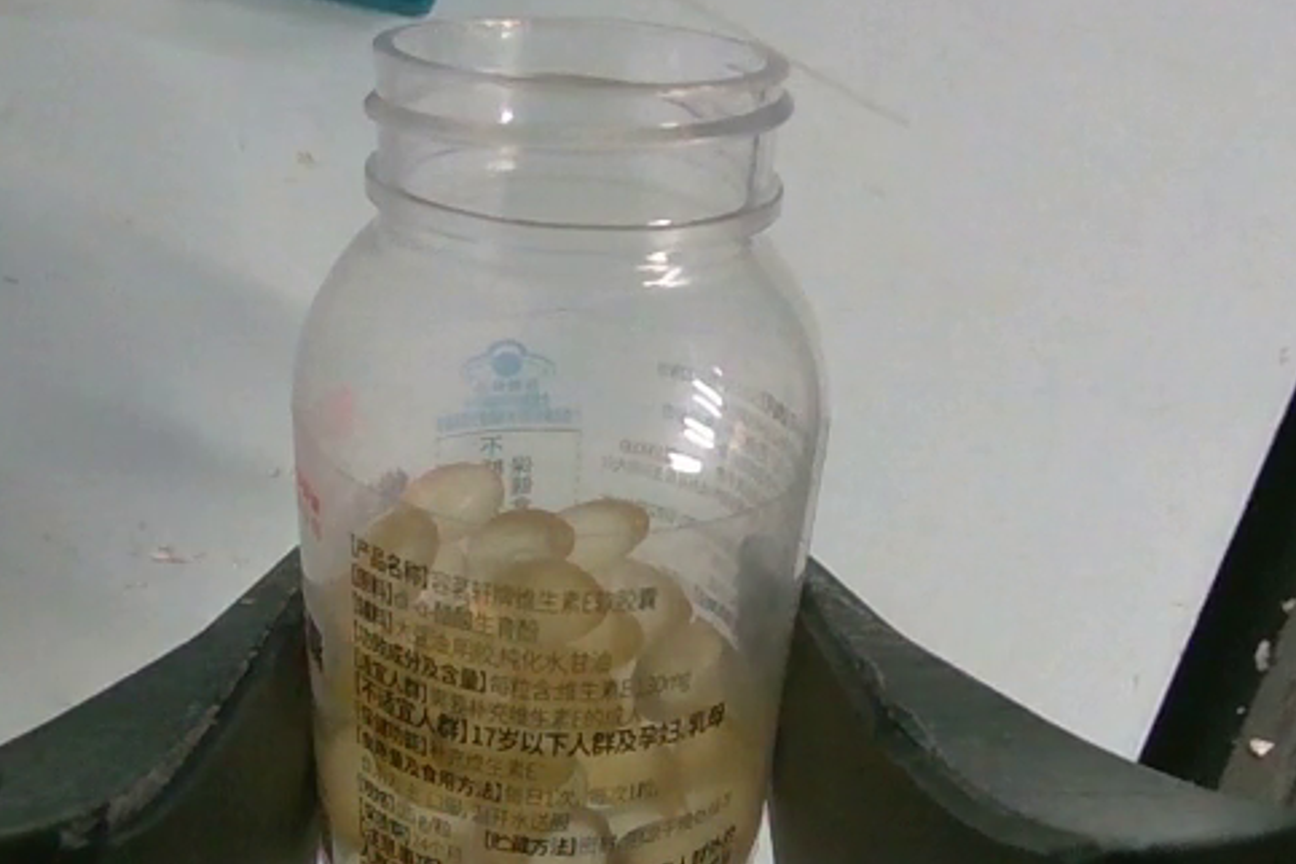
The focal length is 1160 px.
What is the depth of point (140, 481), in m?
0.204
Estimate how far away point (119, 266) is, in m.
0.203
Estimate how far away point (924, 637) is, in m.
0.223
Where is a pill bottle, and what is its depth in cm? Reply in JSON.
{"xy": [562, 395], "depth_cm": 9.1}
